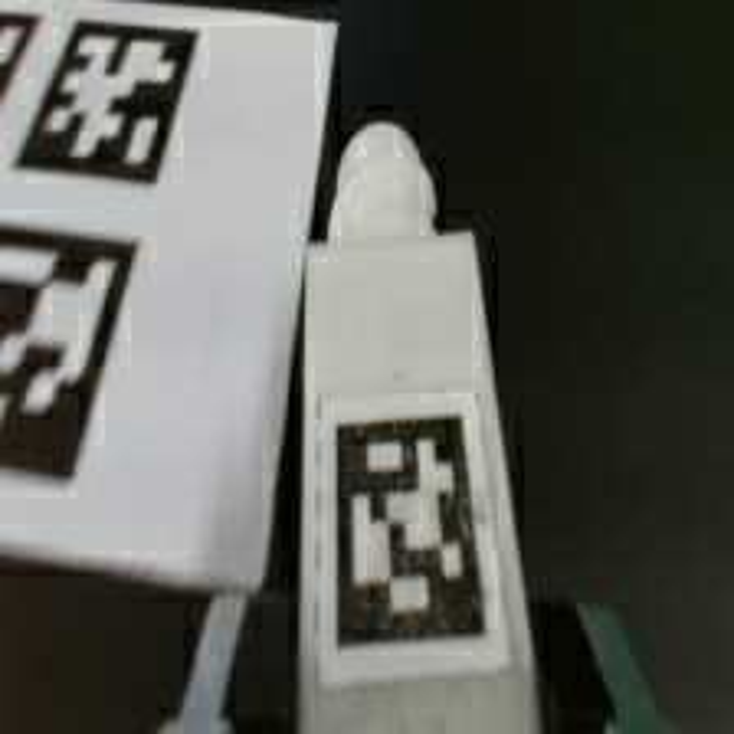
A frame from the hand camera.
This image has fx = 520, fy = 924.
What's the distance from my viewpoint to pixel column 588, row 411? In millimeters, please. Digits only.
135

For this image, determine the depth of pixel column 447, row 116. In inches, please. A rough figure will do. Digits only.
7

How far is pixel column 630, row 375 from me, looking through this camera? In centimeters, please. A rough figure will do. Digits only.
14

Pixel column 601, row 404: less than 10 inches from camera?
Yes

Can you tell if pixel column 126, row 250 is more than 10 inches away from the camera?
No

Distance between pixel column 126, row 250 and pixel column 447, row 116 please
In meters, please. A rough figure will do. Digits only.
0.10

